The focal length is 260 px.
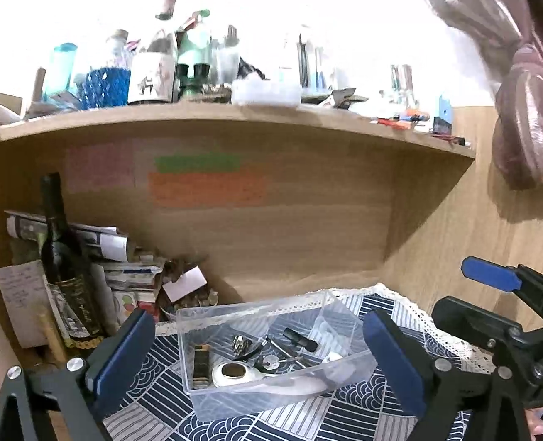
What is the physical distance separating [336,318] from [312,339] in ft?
0.180

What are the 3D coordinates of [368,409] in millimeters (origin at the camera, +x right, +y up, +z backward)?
(134, -248, -253)

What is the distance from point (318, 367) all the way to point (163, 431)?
203 mm

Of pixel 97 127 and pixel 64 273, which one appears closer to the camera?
pixel 97 127

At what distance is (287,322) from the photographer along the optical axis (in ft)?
1.471

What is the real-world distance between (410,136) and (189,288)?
40.8 cm

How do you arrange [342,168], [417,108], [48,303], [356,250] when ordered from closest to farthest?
[48,303], [417,108], [342,168], [356,250]

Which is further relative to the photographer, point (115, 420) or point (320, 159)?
point (320, 159)

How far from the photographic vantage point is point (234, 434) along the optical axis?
8.49 inches

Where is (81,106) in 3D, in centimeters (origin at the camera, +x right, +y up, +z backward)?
(-21.0, 13.5, -20.7)

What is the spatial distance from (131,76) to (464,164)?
0.521 m

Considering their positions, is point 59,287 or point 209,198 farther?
point 209,198

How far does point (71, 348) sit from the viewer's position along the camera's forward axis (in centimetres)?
28.3

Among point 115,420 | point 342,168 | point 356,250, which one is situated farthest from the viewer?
point 356,250

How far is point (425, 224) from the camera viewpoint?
46.5 cm

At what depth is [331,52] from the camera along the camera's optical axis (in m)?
0.406

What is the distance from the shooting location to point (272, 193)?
1.584 feet

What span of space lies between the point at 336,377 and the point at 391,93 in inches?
18.35

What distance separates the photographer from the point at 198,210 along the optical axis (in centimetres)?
45.3

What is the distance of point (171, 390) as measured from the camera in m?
0.265

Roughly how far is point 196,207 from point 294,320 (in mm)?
277

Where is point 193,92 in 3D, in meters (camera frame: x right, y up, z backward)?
(-0.090, 0.153, -0.265)

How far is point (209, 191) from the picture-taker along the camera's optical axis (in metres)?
0.449
